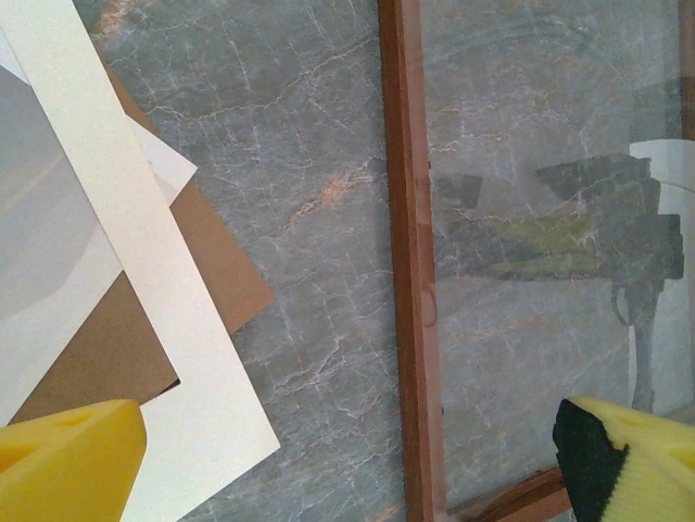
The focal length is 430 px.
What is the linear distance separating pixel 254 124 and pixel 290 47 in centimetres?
4.3

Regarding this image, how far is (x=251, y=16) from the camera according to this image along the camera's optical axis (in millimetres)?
190

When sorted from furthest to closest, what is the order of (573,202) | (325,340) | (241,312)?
(573,202) > (325,340) > (241,312)

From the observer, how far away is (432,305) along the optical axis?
0.715ft

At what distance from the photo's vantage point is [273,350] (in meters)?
0.194

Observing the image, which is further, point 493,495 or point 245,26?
point 493,495

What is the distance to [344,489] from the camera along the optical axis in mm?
210

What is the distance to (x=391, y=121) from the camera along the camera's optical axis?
218 mm

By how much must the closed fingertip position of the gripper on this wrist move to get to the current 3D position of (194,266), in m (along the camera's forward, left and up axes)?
(0.082, 0.062, 0.033)

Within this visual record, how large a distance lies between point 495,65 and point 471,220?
0.099 metres

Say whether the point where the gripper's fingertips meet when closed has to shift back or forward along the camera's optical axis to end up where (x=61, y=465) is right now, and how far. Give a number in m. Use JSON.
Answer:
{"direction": "back", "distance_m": 0.023}

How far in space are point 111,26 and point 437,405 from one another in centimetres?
22.1

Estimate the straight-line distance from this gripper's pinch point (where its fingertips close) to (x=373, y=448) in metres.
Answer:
0.139

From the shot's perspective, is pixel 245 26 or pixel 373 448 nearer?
pixel 245 26

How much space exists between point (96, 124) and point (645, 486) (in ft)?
0.620

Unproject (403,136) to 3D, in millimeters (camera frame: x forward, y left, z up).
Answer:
(211, -30, 62)

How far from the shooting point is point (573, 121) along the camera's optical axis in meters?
0.298

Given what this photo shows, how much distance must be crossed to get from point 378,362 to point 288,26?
169 mm

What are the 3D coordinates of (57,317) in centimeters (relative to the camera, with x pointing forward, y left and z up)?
(15.3, 10.3, -2.0)

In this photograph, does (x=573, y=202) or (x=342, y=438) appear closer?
(x=342, y=438)

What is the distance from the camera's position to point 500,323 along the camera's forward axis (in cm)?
26.2

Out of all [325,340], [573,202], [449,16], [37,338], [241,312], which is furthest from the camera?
[573,202]

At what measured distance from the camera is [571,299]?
0.295 metres

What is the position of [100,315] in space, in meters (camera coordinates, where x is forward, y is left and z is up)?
(0.160, 0.091, -0.020)

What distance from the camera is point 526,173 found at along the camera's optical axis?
27.4cm

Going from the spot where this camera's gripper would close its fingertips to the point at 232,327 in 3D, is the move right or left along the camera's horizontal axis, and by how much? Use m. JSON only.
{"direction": "left", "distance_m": 0.048}

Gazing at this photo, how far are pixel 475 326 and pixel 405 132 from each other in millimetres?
120
